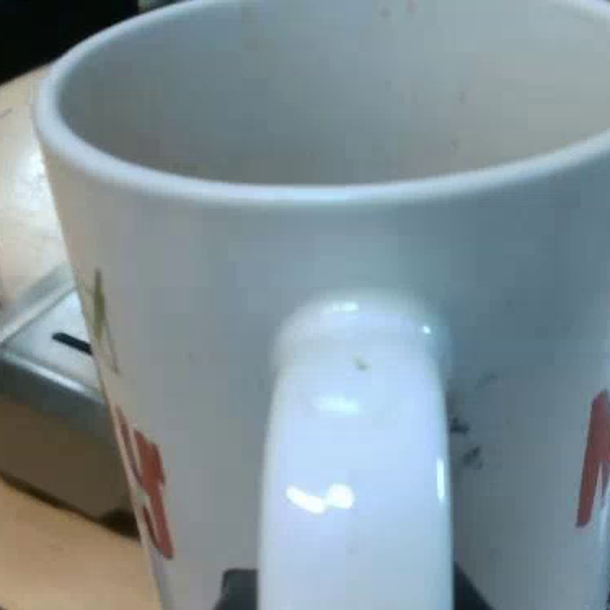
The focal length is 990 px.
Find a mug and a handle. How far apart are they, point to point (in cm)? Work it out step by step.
Mug: at (387, 212), depth ≈ 10.4 cm
Handle: at (358, 547), depth ≈ 8.5 cm
Offset in the image plane ≈ 3.2 cm
Depth offset = 10.4 − 8.5 = 1.9 cm
Distance = √(offset in the image plane² + depth offset²) = √(3.2² + 1.9²) = 3.7 cm
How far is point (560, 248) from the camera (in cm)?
11.4
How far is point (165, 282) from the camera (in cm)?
11.3
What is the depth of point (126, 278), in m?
0.117
